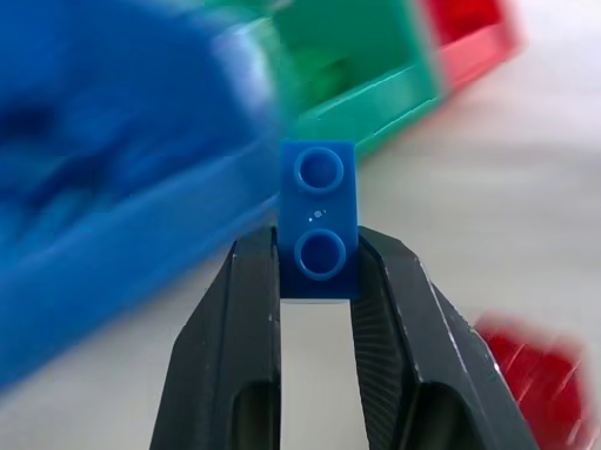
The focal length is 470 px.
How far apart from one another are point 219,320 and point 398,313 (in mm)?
26

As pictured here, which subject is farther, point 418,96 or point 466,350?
point 418,96

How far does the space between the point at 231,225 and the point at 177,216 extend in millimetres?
18

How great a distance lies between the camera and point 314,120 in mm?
183

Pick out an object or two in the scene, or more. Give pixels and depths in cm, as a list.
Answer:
- small blue block (319,234): 8.9 cm

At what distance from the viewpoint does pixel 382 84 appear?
0.218 metres

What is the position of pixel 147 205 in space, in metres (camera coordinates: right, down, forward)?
(-0.045, -0.006, 0.136)

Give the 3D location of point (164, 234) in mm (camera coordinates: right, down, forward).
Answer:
(-41, 3, 138)

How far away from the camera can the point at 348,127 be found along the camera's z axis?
0.653ft

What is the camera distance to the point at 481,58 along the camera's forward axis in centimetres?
30.1

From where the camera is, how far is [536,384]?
0.142 metres

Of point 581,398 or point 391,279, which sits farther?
point 581,398

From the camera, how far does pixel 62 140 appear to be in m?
0.211

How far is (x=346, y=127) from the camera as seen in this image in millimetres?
198

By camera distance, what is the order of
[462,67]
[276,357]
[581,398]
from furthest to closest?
[462,67] → [581,398] → [276,357]

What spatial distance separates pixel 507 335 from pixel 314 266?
0.314ft

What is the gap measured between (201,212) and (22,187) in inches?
3.72

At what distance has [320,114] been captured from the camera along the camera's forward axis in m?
0.186
